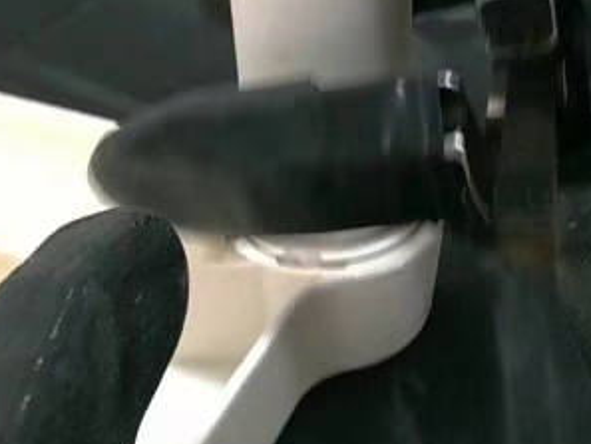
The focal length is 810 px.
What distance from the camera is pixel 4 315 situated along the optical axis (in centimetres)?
7.2

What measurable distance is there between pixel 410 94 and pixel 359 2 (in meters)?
0.04

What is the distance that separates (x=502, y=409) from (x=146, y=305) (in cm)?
14.2

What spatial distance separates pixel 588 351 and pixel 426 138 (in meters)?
0.04

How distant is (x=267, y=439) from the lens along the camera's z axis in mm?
194

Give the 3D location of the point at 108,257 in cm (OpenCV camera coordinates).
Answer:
(-1.9, 0.4, 8.3)

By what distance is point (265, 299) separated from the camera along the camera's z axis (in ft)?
0.61

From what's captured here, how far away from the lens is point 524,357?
219 millimetres

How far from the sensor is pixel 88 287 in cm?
7.6

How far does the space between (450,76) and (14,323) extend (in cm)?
9.0

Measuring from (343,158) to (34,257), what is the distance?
61 mm

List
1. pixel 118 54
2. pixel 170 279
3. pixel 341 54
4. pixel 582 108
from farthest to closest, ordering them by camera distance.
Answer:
pixel 118 54, pixel 341 54, pixel 582 108, pixel 170 279

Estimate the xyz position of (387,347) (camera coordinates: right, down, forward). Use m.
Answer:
(0.024, 0.032, 0.209)

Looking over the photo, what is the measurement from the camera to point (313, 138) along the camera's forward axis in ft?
0.44

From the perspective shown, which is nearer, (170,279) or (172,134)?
(170,279)

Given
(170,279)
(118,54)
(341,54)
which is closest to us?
(170,279)

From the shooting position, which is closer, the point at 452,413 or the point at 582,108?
the point at 582,108

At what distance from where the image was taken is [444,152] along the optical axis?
0.13m

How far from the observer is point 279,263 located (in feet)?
0.58

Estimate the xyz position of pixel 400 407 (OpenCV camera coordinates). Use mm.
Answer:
(27, 47, 209)

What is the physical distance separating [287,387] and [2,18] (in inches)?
11.58

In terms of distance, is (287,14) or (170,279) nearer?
(170,279)

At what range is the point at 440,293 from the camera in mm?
237
